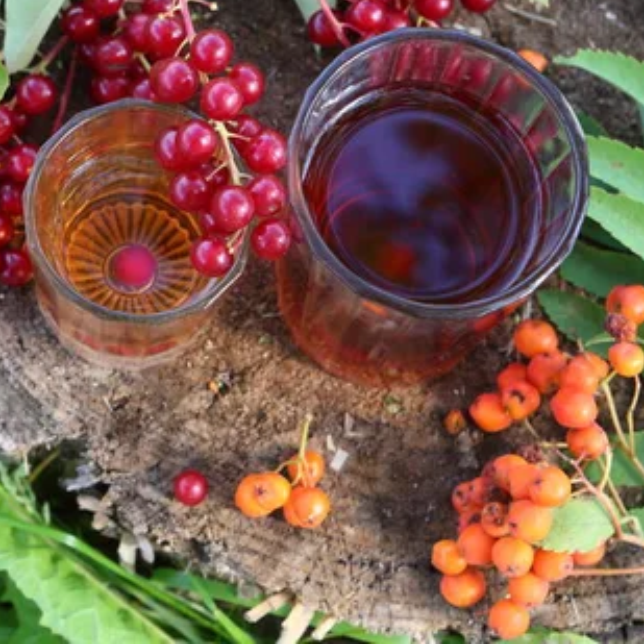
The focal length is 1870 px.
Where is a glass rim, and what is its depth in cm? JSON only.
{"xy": [388, 294], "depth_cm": 44.6}
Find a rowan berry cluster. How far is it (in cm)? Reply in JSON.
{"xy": [524, 482], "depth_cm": 46.0}
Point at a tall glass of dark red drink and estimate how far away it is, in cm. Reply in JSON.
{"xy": [424, 201], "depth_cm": 49.9}
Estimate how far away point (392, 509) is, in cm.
49.3
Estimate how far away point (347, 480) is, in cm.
49.5
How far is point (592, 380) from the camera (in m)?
0.473
